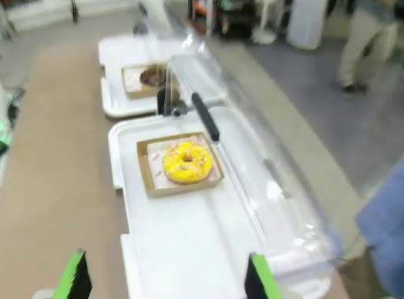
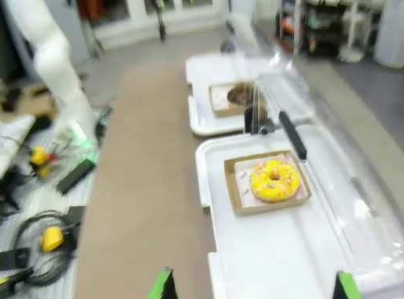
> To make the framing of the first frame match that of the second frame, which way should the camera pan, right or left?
Left.
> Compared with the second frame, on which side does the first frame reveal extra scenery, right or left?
Right.
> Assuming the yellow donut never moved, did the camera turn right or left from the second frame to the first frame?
Right.
